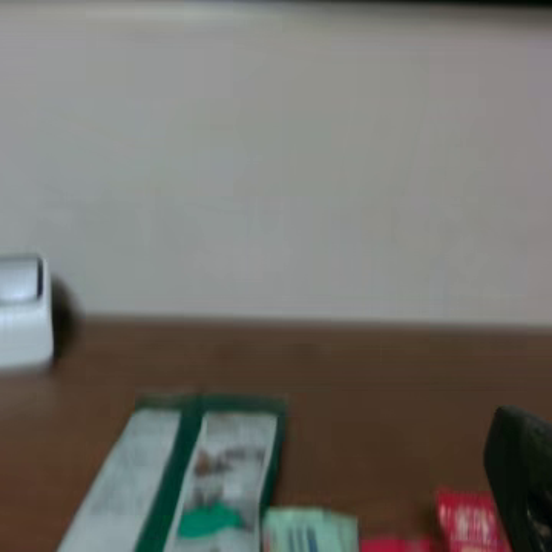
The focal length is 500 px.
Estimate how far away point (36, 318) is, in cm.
50.2
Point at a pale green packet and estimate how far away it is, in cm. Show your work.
Position in the image: (302, 529)
Endpoints: (264, 529), (358, 529)
Size in the image = 358 - 264 = 94 px
Physical size ≈ 6.0 cm
Distance from the camera = focal length * physical size / size in the image = 500 * 6.0 / 94 = 31.9 cm
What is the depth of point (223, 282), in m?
0.635
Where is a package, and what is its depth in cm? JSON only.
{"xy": [177, 499], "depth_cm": 33.7}
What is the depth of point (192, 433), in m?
0.404
